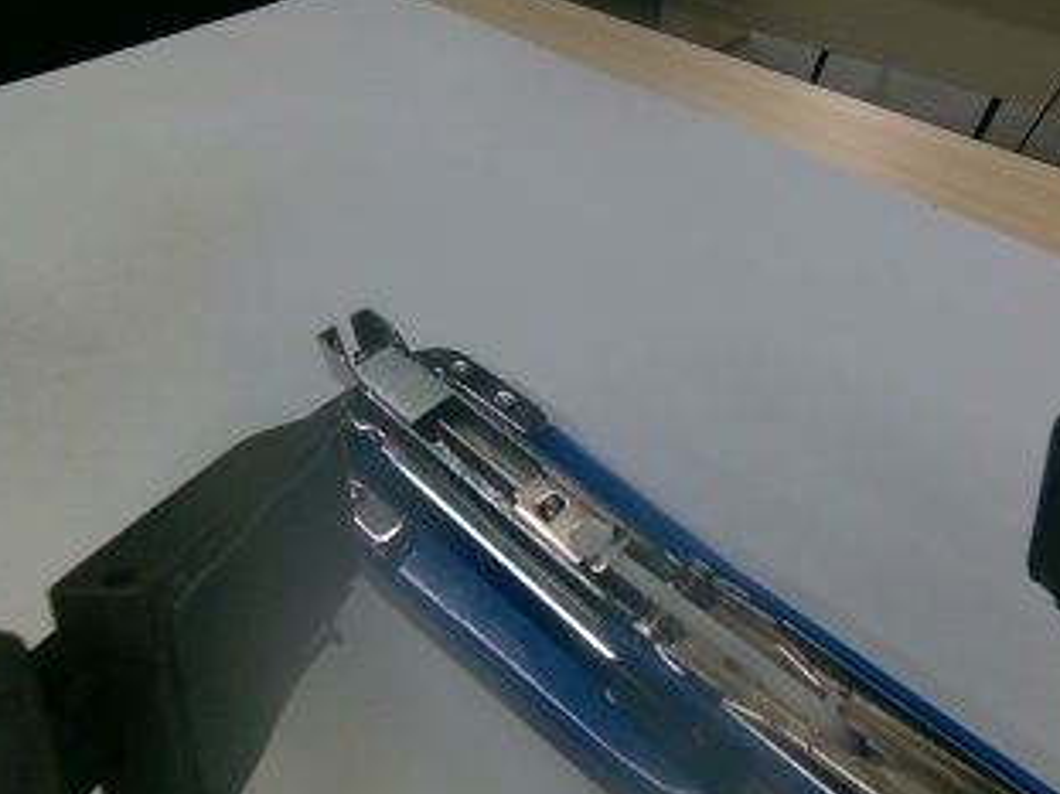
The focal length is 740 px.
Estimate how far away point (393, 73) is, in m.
0.364
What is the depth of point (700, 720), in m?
0.128
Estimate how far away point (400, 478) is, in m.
0.170
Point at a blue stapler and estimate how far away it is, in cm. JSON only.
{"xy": [707, 700], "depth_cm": 12.4}
